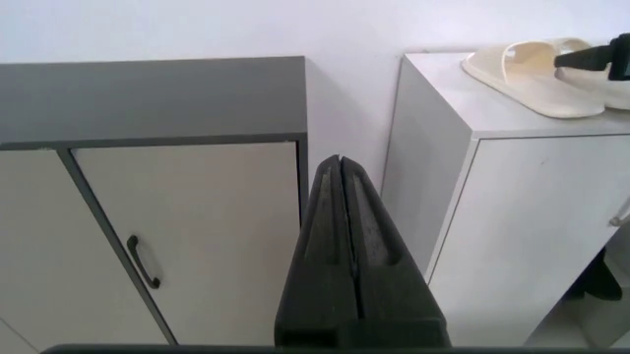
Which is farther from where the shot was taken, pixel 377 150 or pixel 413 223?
pixel 377 150

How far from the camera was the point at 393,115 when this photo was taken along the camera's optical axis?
0.650m

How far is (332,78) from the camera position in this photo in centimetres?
60.3

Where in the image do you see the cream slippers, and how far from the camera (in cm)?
(533, 71), 48.2 cm

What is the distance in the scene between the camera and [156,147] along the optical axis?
0.357 metres

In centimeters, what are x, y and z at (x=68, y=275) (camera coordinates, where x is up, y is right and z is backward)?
(-14.5, -37.7, -48.7)

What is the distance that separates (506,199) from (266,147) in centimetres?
30.9

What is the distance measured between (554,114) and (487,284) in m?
0.287

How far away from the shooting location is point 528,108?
0.399m

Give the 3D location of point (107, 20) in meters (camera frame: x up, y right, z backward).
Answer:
(0.266, -0.346, -0.531)

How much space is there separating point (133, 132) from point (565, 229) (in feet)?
1.888

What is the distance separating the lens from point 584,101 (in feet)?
1.320

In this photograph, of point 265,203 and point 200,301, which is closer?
point 265,203

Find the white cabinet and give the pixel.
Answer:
[511, 196]

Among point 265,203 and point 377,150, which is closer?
point 265,203

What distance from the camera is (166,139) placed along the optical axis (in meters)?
0.353

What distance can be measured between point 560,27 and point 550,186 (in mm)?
342

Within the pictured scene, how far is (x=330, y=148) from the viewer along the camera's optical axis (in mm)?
700

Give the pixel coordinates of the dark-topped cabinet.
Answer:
[187, 235]

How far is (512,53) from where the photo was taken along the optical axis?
488mm
